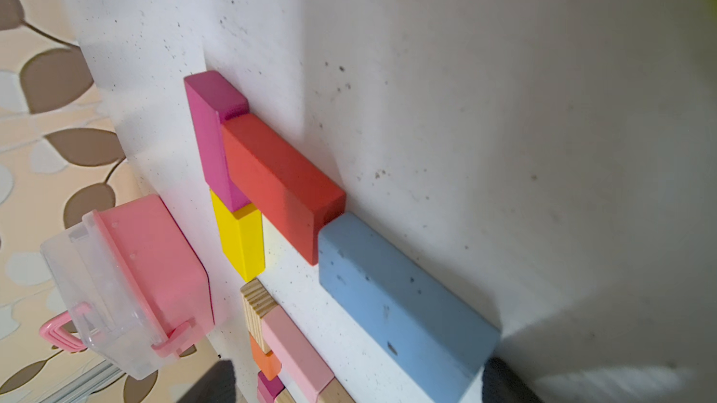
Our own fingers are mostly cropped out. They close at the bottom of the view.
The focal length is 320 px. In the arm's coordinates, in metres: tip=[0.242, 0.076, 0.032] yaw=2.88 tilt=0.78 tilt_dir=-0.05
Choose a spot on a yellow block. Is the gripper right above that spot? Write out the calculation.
Yellow block: at (242, 224)
Spot straight below the gripper: (389, 345)
Error right in the picture ≈ -0.107 m
Error up in the picture ≈ -0.019 m (measured in the arm's xy plane; from this camera angle, the point appears above the landing spot)
Picture right, in the arm's axes = (cos(yaw), sin(yaw)) = (cos(2.88), sin(2.88)) = (-0.966, 0.259)
Picture up, in the arm's axes = (-sin(yaw), cos(yaw)) = (-0.259, -0.966)
Move = error right * picture right + error up * picture up = -0.107 * (-0.966, 0.259) + (-0.019) * (-0.259, -0.966) = (0.108, -0.009) m
Goal = tip + move = (0.242, 0.076) + (0.108, -0.009) = (0.350, 0.067) m
Length of the move = sqrt(0.108^2 + (-0.009)^2) = 0.108 m
Lined up (within 0.02 m)? 0.108 >= 0.02, so no
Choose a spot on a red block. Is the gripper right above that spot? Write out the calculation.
Red block: at (297, 196)
Spot straight below the gripper: (389, 345)
Error right in the picture ≈ -0.044 m
Error up in the picture ≈ 0.032 m
Picture right, in the arm's axes = (cos(yaw), sin(yaw)) = (cos(2.88), sin(2.88)) = (-0.966, 0.259)
Picture up, in the arm's axes = (-sin(yaw), cos(yaw)) = (-0.259, -0.966)
Move = error right * picture right + error up * picture up = -0.044 * (-0.966, 0.259) + 0.032 * (-0.259, -0.966) = (0.034, -0.042) m
Goal = tip + move = (0.242, 0.076) + (0.034, -0.042) = (0.276, 0.034) m
Length of the move = sqrt(0.034^2 + (-0.042)^2) = 0.054 m
Lined up (within 0.02 m)? 0.054 >= 0.02, so no
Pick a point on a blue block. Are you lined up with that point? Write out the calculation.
Blue block: at (431, 332)
Spot straight below the gripper: (389, 345)
Error right in the picture ≈ 0.012 m
Error up in the picture ≈ 0.018 m
Picture right, in the arm's axes = (cos(yaw), sin(yaw)) = (cos(2.88), sin(2.88)) = (-0.966, 0.259)
Picture up, in the arm's axes = (-sin(yaw), cos(yaw)) = (-0.259, -0.966)
Move = error right * picture right + error up * picture up = 0.012 * (-0.966, 0.259) + 0.018 * (-0.259, -0.966) = (-0.016, -0.014) m
Goal = tip + move = (0.242, 0.076) + (-0.016, -0.014) = (0.226, 0.062) m
Length of the move = sqrt((-0.016)^2 + (-0.014)^2) = 0.021 m
Lined up (within 0.02 m)? 0.021 >= 0.02, so no
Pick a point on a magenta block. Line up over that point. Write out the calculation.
Magenta block: at (216, 101)
Spot straight below the gripper: (389, 345)
Error right in the picture ≈ -0.100 m
Error up in the picture ≈ 0.047 m
Picture right, in the arm's axes = (cos(yaw), sin(yaw)) = (cos(2.88), sin(2.88)) = (-0.966, 0.259)
Picture up, in the arm's axes = (-sin(yaw), cos(yaw)) = (-0.259, -0.966)
Move = error right * picture right + error up * picture up = -0.100 * (-0.966, 0.259) + 0.047 * (-0.259, -0.966) = (0.084, -0.071) m
Goal = tip + move = (0.242, 0.076) + (0.084, -0.071) = (0.326, 0.005) m
Length of the move = sqrt(0.084^2 + (-0.071)^2) = 0.110 m
Lined up before the move (within 0.02 m)? 0.110 >= 0.02, so no
